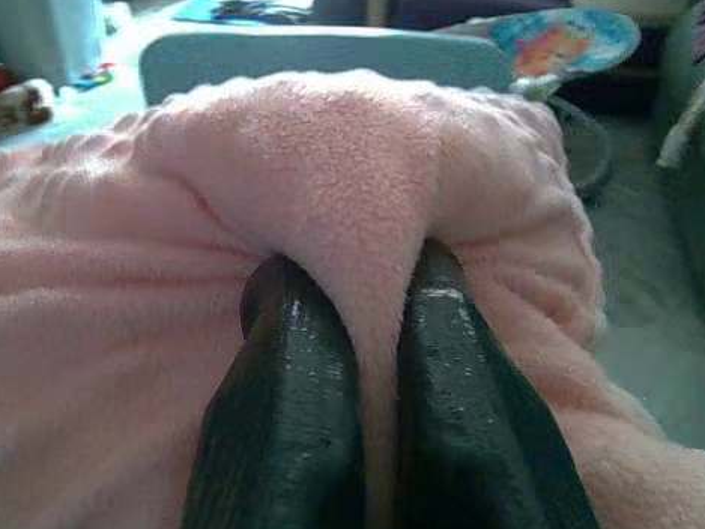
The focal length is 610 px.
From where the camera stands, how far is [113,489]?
0.08 metres

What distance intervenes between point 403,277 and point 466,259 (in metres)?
0.04

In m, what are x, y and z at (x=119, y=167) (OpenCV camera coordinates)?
(-0.047, -0.020, 0.120)

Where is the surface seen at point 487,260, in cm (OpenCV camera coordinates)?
(2.5, -0.1, 11.4)

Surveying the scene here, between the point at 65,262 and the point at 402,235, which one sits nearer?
the point at 402,235

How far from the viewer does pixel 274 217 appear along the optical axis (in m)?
0.08

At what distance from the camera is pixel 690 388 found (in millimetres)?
1076

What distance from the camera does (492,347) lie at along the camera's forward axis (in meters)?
0.07

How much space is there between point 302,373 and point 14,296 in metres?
0.07

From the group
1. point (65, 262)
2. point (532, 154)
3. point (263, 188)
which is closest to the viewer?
point (263, 188)

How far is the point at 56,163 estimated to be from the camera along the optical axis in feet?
0.49

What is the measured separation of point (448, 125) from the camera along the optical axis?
10.0 cm

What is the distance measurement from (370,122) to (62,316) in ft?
0.20

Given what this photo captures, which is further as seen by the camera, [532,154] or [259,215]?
[532,154]

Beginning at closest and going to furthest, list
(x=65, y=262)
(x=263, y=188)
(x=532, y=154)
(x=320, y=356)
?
1. (x=320, y=356)
2. (x=263, y=188)
3. (x=65, y=262)
4. (x=532, y=154)

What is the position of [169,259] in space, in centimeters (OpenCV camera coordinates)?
(-3.2, -0.1, 10.5)

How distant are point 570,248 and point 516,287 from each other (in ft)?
0.08

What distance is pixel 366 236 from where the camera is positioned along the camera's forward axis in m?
0.07

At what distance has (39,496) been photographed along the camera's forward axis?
0.08 metres

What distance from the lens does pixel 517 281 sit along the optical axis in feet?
0.39

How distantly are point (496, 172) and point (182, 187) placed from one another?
55mm

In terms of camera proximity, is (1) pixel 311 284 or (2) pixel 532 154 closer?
(1) pixel 311 284

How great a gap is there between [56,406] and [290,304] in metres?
0.05
